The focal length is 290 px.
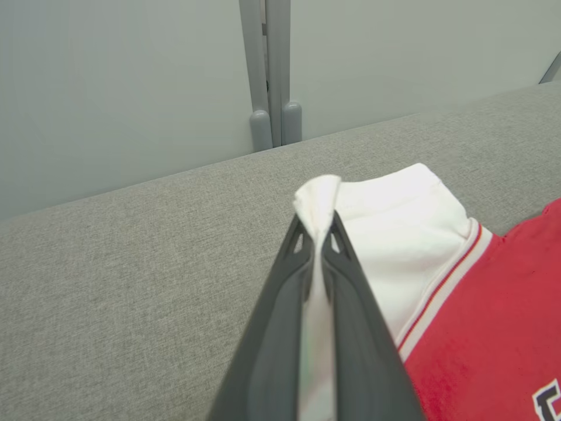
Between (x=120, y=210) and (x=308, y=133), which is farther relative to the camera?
(x=308, y=133)

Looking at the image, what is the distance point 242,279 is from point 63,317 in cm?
10.8

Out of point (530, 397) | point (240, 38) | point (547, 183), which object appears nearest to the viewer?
point (530, 397)

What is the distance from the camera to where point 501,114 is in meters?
0.316

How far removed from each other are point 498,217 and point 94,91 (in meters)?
0.507

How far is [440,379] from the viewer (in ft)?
0.479

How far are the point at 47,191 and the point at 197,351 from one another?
1.588ft

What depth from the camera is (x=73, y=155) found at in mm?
466

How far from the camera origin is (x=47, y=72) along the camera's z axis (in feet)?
1.225

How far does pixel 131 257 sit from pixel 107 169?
366 mm

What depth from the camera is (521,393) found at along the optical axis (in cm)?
13.7

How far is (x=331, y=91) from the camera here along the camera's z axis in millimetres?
547

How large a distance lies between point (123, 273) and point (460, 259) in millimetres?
225

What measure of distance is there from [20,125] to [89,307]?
0.374m

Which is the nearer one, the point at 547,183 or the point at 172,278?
the point at 172,278

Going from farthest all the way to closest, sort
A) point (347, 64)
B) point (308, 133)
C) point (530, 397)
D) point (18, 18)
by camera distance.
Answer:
point (308, 133), point (347, 64), point (18, 18), point (530, 397)

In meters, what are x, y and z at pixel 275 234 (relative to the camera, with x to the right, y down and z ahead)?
(-0.003, 0.017, 0.209)

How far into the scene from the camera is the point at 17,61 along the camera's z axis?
1.158ft

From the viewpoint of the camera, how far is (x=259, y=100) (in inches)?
20.07

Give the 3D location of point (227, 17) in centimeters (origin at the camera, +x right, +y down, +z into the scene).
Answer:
(-7.5, -27.2, 39.7)

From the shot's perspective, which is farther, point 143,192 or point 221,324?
point 143,192

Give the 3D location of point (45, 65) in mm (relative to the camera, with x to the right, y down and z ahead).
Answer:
(-296, -183, 368)

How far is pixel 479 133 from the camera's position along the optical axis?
0.946ft
